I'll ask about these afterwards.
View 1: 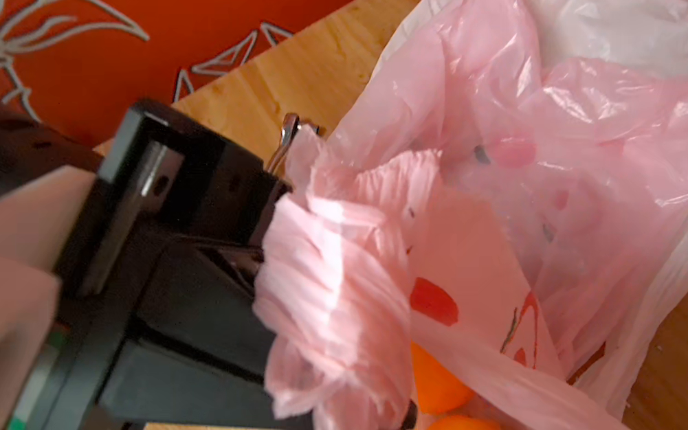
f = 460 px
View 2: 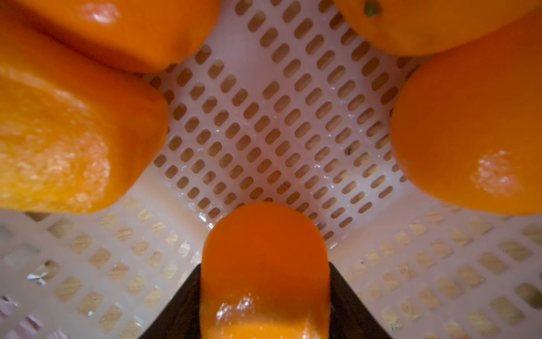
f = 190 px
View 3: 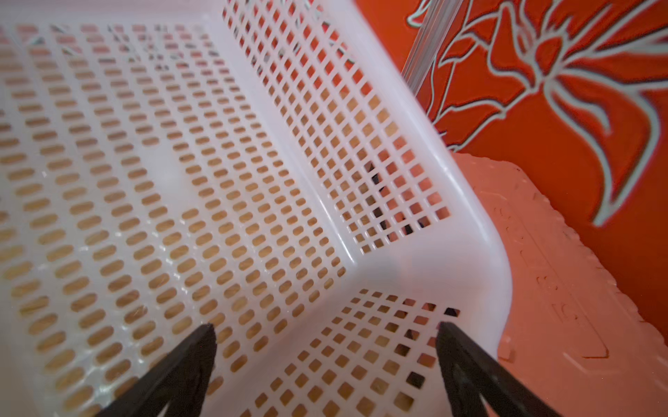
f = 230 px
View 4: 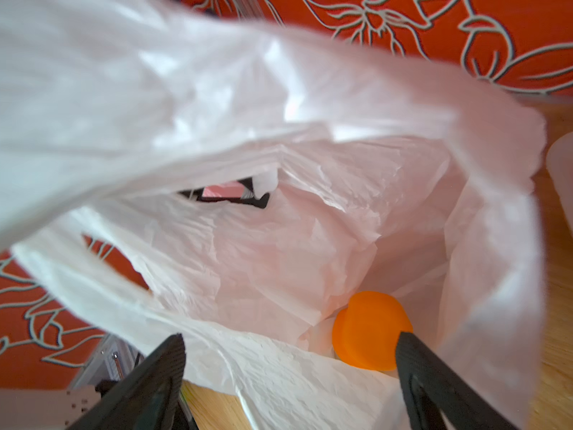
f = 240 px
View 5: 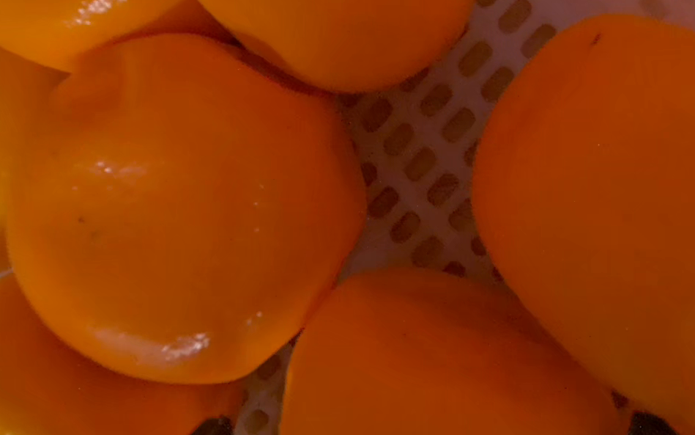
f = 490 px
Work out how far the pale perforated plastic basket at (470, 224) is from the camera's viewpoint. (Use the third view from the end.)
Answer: It's 0.146 metres away.
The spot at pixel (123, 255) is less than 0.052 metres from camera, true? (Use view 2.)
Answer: No.
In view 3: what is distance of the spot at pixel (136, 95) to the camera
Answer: Depth: 0.192 metres.
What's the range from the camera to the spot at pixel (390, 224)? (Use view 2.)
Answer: About 0.113 metres from the camera.
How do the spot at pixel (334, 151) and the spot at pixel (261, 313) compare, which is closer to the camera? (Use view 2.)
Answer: The spot at pixel (261, 313), by the look of it.
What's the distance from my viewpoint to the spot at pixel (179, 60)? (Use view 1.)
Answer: 0.680 metres from the camera.
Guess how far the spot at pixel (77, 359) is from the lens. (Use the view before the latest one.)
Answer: I'd say 0.624 metres.
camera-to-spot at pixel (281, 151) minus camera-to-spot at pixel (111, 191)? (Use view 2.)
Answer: By about 0.039 metres.
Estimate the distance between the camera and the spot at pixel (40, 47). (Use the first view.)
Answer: Estimated at 0.590 metres.
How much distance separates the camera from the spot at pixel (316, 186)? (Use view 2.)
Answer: Estimated at 0.108 metres.
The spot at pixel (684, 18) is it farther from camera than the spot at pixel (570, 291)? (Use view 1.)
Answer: Yes.
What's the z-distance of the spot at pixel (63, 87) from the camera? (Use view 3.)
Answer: Approximately 0.171 metres.
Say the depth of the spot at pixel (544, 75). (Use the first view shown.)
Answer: The depth is 0.463 metres.
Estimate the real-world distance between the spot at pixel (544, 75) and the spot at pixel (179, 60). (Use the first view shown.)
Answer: It's about 0.495 metres.
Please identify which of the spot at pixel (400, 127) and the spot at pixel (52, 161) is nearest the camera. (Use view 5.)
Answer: The spot at pixel (52, 161) is closer.
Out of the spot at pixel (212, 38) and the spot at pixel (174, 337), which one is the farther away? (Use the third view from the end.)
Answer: The spot at pixel (212, 38).
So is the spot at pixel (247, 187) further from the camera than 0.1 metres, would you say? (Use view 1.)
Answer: Yes.
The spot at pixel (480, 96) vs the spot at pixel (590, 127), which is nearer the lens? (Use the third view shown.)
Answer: Closer: the spot at pixel (590, 127)
